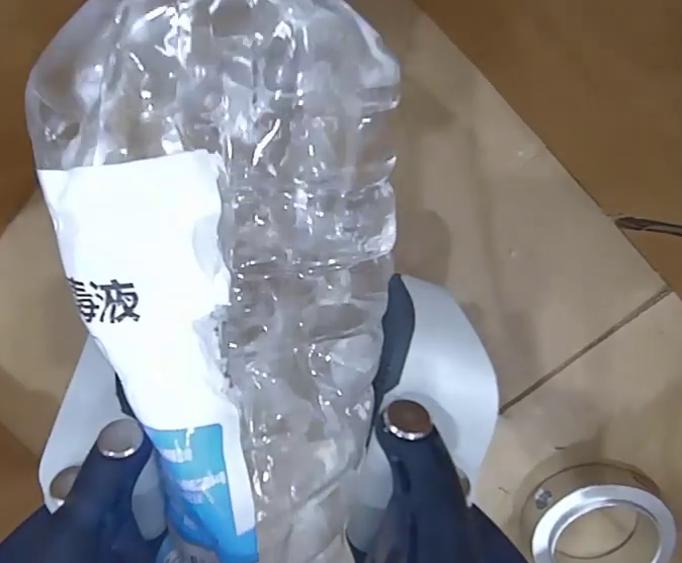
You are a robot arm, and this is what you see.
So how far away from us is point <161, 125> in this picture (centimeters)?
around 6.5cm

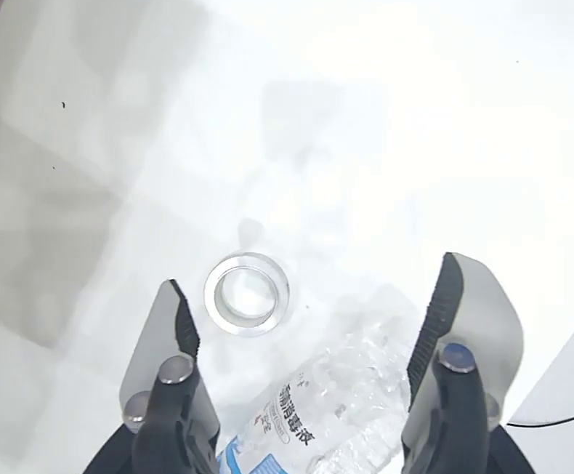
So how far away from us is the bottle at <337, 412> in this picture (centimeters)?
around 17.1cm

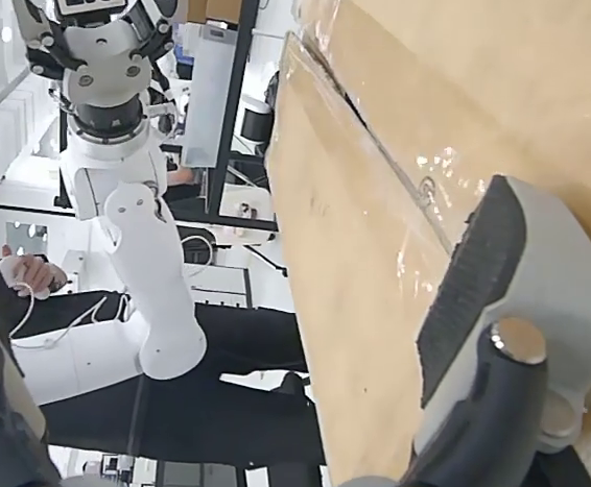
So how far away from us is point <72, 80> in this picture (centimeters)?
around 37.1cm

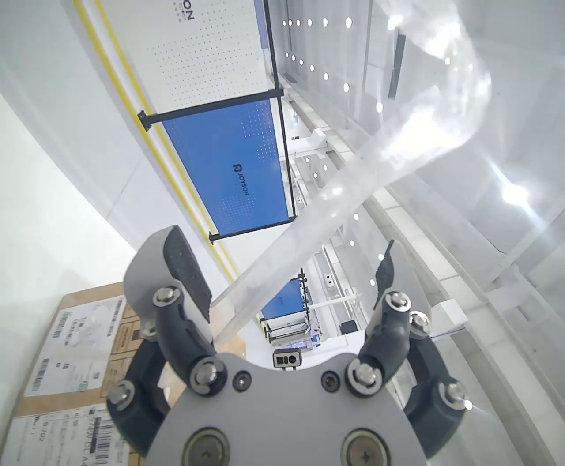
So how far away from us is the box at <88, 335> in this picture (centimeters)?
around 21.3cm

